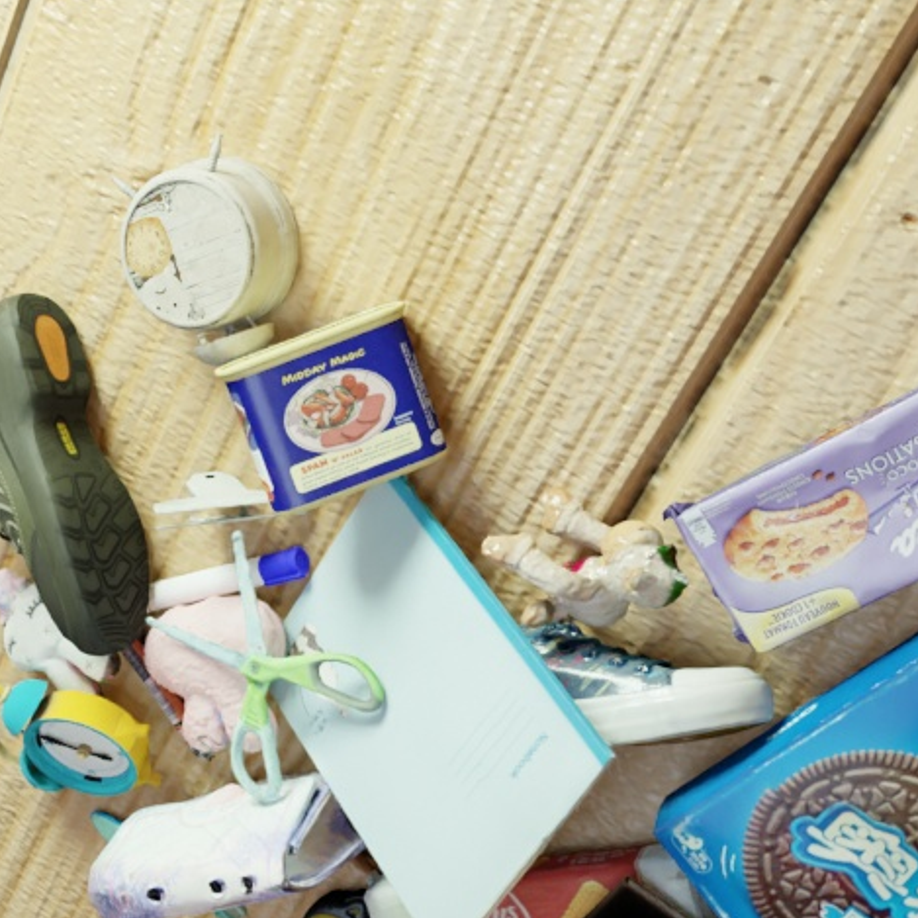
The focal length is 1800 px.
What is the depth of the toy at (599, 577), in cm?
101.3
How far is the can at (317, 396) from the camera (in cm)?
105.6
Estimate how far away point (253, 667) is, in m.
1.109
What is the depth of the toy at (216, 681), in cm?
117.4
